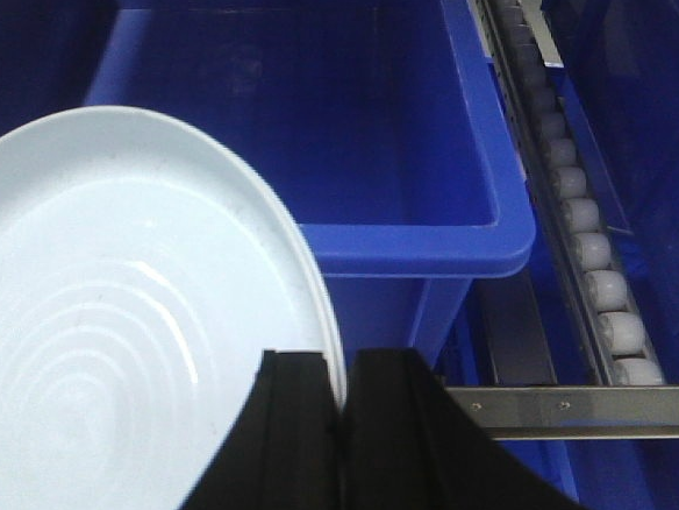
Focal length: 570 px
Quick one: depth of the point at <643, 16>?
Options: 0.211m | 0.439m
0.439m
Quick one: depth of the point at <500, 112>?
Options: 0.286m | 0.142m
0.286m
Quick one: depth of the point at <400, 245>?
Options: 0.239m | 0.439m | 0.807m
0.239m
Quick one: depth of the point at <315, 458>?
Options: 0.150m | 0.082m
0.082m
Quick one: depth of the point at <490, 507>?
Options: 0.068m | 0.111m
0.068m
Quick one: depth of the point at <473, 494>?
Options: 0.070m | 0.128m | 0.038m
0.070m
